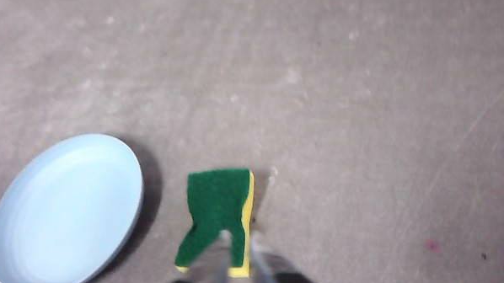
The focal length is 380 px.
in the photo, which way should the gripper shift sideways to get out of the way of the sponge seen at 213,206? -> right
Which way must the plate seen at 64,214 move, left or right in the image, to line up with the gripper? -> right
If the gripper moves 20 centimeters straight forward, do its fingertips overshoot the position level with the plate seen at 64,214? -> No.
Quick check: if the gripper pushes 9 centimeters straight ahead, do the fingertips go beyond the sponge seen at 213,206? -> No.
